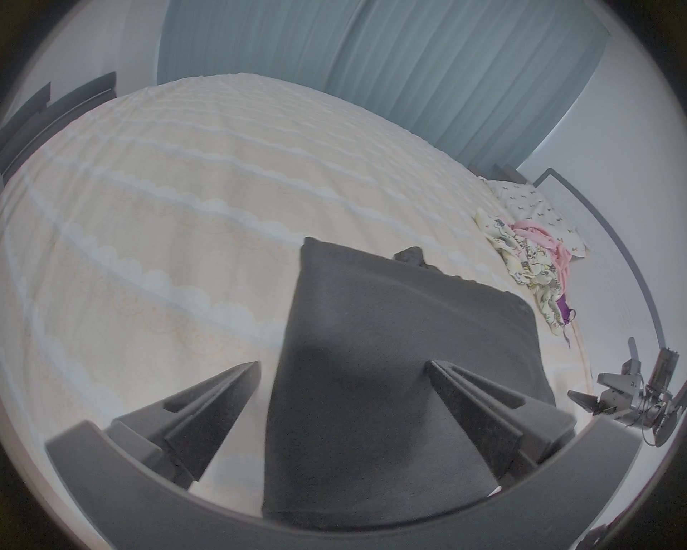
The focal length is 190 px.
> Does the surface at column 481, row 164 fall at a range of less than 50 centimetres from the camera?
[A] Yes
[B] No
[B] No
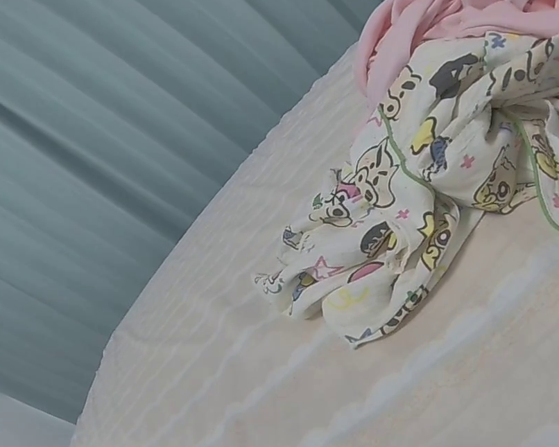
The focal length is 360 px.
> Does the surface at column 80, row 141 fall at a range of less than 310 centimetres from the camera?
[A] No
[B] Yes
[B] Yes
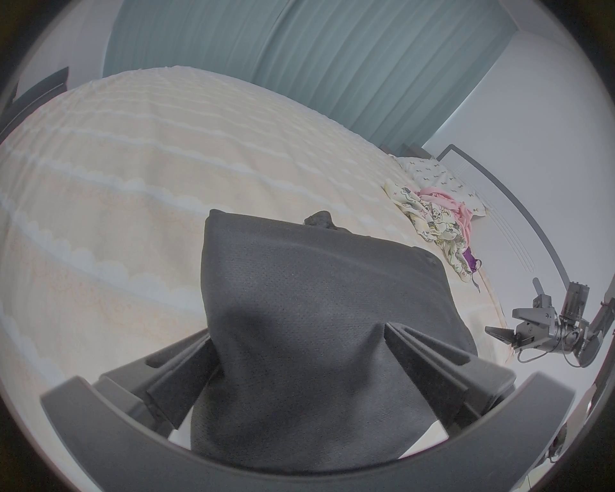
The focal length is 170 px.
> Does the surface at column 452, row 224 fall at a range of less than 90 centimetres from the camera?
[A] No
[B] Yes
[B] Yes
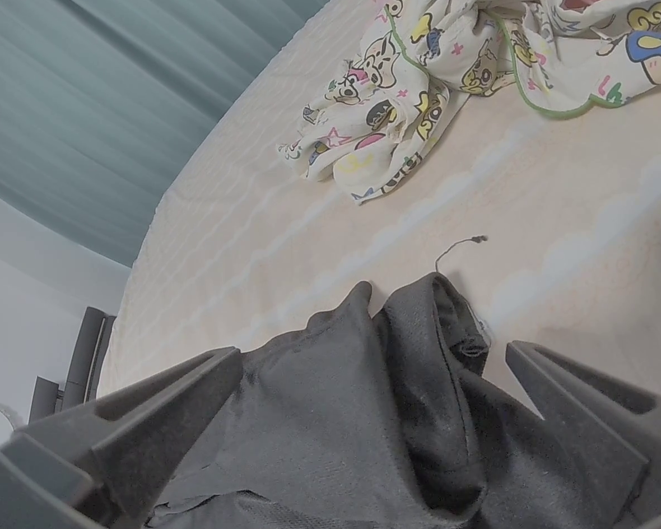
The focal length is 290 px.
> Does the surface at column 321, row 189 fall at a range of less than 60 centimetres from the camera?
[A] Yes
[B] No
[A] Yes
